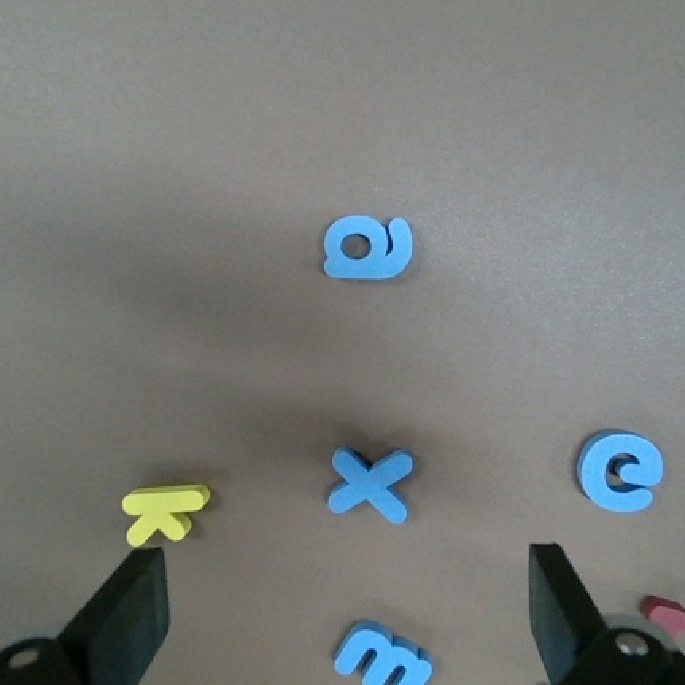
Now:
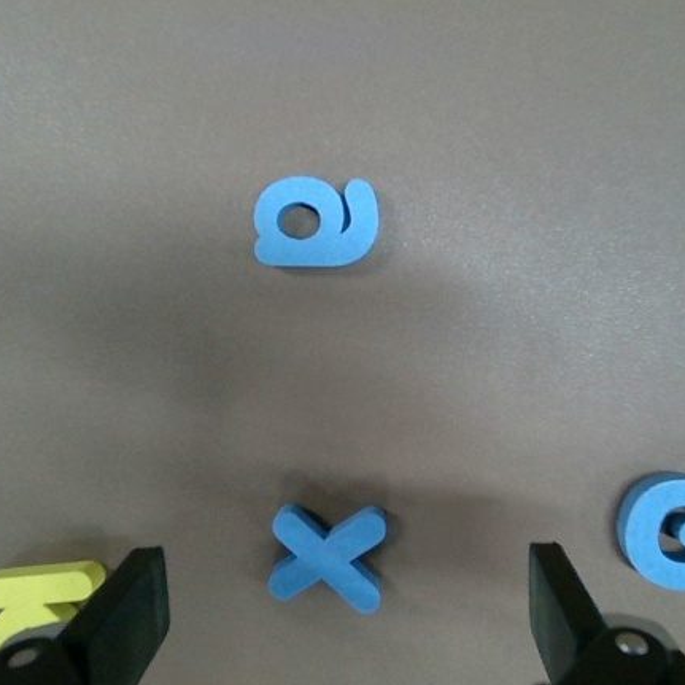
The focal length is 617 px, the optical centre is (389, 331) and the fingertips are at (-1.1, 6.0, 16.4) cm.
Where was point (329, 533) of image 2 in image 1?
[371, 467]
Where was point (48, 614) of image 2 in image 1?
[173, 521]
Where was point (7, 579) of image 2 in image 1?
[143, 494]
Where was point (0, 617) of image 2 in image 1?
[139, 521]
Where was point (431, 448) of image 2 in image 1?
[445, 409]
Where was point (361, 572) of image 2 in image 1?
[394, 495]
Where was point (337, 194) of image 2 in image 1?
[383, 228]
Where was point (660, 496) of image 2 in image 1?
[607, 446]
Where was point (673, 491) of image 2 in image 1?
[616, 442]
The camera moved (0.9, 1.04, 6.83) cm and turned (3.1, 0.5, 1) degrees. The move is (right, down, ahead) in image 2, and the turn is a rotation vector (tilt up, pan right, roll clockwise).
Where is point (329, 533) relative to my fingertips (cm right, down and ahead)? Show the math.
In image 1: (371, 467)
Lens distortion: small
Corrected for the turn = (371, 467) rotated by (-3.1, -0.5, -1) degrees = (368, 503)
Shift in x = 368 - 329 = 39 px
Pixels from centre = 368 - 389 = -21 px
Depth = (focal length · move right - pixels from centre · move ahead) / shift = (617 · 0.9 - (-21) · 6.83) / 39 = (555.3 - (-143.43)) / 39 = 698.73 / 39 = 17.9 cm
Right of the camera = (x - centre x) · depth / focal length = (329 - 389) · 17.9 / 617 = -1.7 cm
Down from the camera = (y - centre y) · depth / focal length = (533 - 331) · 17.9 / 617 = 5.9 cm
Offset = (right, down, depth) - fingertips = (-1.7, 5.9, 17.9) - (-1.1, 6.0, 16.4) = (-0.6, -0.1, 1.5) cm
Between the fingers? no
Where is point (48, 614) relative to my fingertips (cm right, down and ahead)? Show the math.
In image 1: (173, 521)
Lens distortion: small
Corrected for the turn = (173, 521) rotated by (-3.1, -0.5, -1) degrees = (167, 563)
Shift in x = 167 - 48 = 119 px
Pixels from centre = 167 - 389 = -222 px
Depth = (focal length · move right - pixels from centre · move ahead) / shift = (617 · 0.9 - (-222) · 6.83) / 119 = (555.3 - (-1516.26)) / 119 = 2071.56 / 119 = 17.4 cm
Right of the camera = (x - centre x) · depth / focal length = (48 - 389) · 17.4 / 617 = -9.6 cm
Down from the camera = (y - centre y) · depth / focal length = (614 - 331) · 17.4 / 617 = 8.0 cm
Offset = (right, down, depth) - fingertips = (-9.6, 8.0, 17.4) - (-1.1, 6.0, 16.4) = (-8.5, 2.0, 1.0) cm
Between the fingers? no
